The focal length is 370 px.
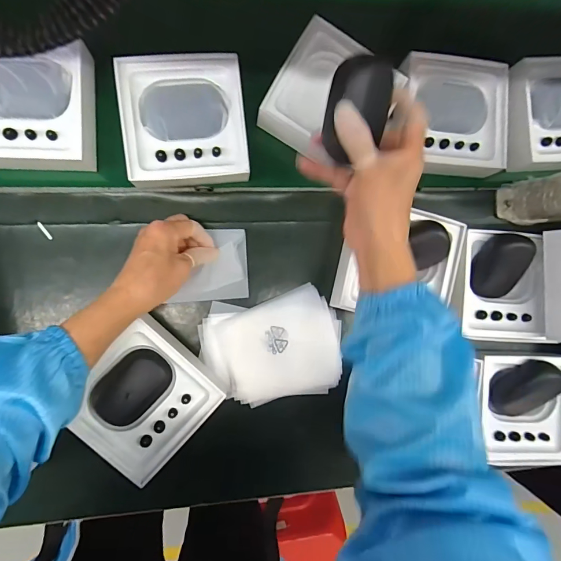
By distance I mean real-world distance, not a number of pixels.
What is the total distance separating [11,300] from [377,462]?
0.43 m

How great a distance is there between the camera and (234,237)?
431mm

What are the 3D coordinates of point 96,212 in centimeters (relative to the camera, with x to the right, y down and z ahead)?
(-21.8, -8.0, 43.5)

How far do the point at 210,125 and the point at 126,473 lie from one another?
40.1 cm

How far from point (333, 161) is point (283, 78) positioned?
162mm

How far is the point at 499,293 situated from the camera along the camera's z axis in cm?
46.8

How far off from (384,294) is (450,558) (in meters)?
0.18

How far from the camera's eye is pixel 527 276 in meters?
0.49

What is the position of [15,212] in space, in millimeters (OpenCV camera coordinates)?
(-304, -78, 422)

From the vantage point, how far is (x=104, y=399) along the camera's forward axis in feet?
1.33

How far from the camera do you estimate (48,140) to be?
0.41 m

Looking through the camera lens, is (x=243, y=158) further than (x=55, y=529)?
No

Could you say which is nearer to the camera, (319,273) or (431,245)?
(431,245)

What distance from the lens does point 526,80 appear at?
0.47 m

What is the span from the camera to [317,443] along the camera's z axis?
0.56 m

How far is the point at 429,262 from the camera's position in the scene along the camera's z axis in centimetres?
43.7

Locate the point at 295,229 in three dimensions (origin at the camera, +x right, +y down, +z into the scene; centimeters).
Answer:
(1.9, -6.5, 47.0)

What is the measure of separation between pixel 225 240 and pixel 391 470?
28.6 cm

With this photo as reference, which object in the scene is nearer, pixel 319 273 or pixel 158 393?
pixel 158 393

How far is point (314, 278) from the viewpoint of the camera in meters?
0.48

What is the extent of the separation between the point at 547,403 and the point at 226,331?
1.414 ft
